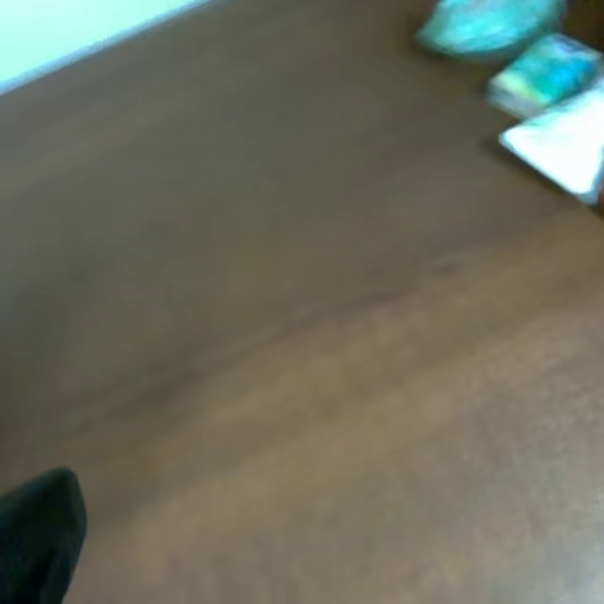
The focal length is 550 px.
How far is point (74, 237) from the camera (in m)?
0.478
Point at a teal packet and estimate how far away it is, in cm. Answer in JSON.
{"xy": [556, 66], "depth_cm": 45.1}
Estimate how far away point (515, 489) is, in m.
0.342
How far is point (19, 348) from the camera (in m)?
0.434
